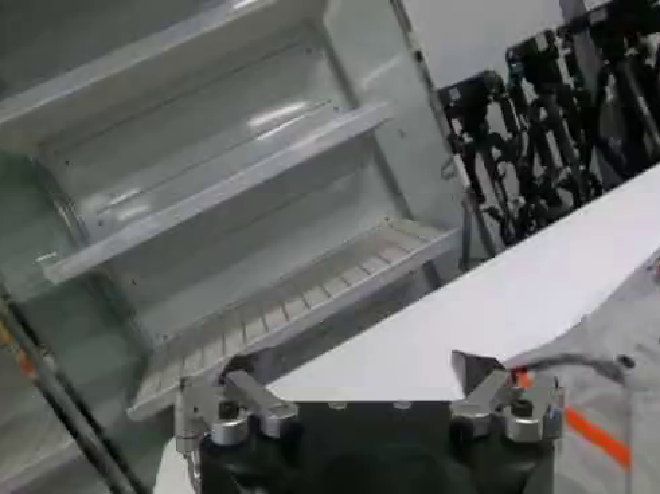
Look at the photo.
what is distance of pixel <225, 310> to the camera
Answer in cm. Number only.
138.7
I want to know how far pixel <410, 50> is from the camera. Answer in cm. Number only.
93.8
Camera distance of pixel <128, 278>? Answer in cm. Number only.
132.6
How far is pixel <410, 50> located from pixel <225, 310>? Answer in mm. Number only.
910
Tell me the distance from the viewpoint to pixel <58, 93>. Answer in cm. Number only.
94.9
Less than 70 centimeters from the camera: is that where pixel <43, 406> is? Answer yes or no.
no
